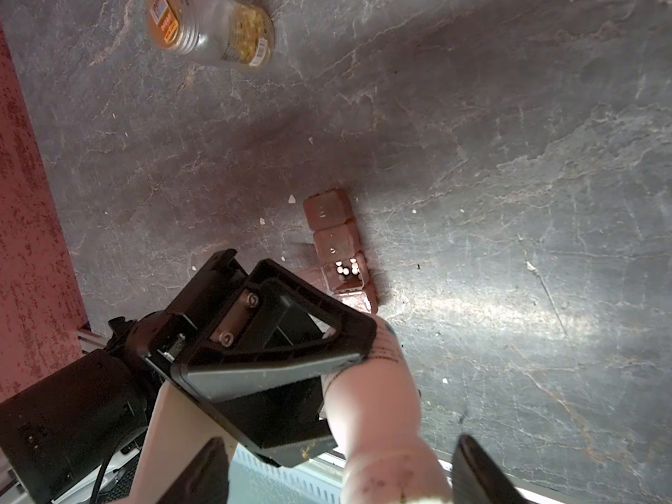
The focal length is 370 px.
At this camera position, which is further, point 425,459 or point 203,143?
point 203,143

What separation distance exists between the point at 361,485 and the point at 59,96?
2.128 feet

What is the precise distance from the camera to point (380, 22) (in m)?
0.279

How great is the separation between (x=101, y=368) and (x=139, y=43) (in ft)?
1.185

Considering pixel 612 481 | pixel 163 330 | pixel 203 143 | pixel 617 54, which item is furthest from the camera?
pixel 203 143

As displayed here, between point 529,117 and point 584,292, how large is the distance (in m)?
0.121

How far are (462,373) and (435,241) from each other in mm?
115

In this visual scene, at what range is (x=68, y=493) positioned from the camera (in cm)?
19.9

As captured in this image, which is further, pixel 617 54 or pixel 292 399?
pixel 617 54

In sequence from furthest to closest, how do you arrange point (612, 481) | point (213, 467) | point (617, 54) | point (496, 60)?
point (612, 481), point (496, 60), point (617, 54), point (213, 467)

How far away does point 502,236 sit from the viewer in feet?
0.908

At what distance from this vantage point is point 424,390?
35.0 cm

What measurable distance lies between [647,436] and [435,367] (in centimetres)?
15.4

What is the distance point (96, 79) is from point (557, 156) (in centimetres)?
53.2

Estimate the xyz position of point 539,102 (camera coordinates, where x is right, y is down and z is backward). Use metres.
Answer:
(0.134, -0.092, -0.242)

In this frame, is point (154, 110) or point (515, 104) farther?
point (154, 110)

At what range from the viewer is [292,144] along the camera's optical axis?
0.349 meters

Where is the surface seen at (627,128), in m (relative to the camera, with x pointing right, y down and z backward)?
(0.177, -0.070, -0.223)

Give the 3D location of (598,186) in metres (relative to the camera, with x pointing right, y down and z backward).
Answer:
(0.170, -0.040, -0.238)

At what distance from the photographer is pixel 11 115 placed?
0.620 meters

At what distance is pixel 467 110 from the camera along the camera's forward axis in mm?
265

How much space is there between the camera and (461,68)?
260 mm

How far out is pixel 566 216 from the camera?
9.93 inches
